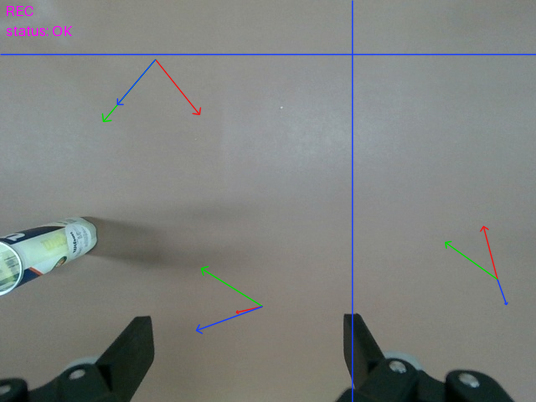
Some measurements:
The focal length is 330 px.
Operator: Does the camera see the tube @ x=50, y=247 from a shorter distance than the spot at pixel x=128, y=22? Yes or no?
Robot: Yes.
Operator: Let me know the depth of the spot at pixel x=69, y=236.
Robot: 52.5 cm.
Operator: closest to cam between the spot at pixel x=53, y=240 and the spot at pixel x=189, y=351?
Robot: The spot at pixel x=53, y=240.
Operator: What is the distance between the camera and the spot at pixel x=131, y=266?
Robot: 63.0 cm.
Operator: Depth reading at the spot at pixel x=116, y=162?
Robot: 60.7 cm.
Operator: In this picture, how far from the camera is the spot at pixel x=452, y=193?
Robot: 62.2 cm.
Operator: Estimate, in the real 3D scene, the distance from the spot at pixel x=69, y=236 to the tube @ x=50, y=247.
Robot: 4.9 cm.
